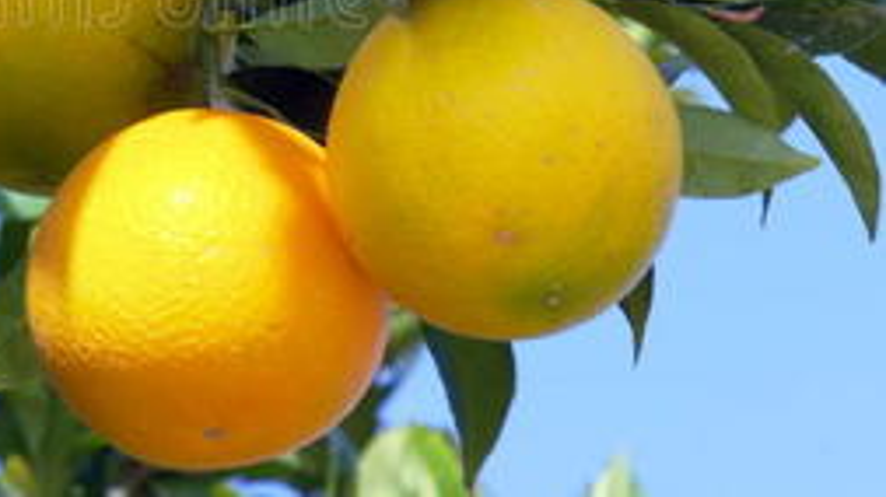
Hey, how wide's the orange fruit at (201, 292) (centimetres)? Number only.
Answer:
7.5
In this picture, how far from the camera is the dark shaded leaf at (474, 390) (centimetres)? Number only.
Answer:
98.1
